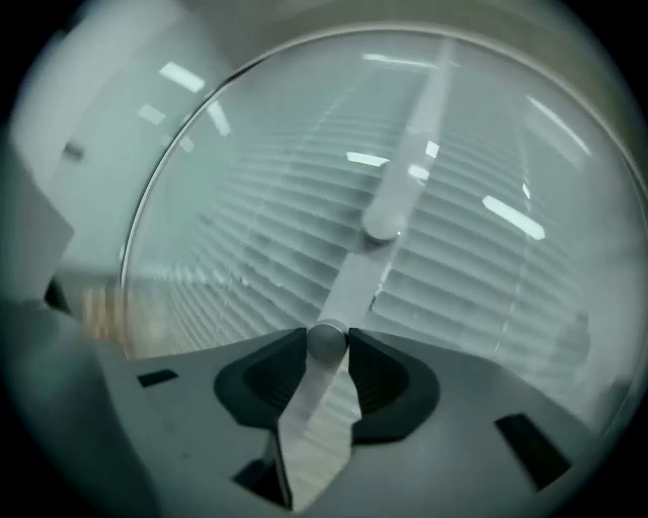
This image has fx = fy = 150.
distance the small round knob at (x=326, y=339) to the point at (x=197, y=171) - 20.3 in
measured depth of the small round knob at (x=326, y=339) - 4.2 in
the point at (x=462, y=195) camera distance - 5.1 in
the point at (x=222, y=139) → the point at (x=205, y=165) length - 3.7 in
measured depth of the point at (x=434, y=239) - 5.3 in
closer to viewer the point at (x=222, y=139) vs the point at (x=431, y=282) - the point at (x=431, y=282)
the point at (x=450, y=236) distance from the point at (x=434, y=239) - 0.7 in
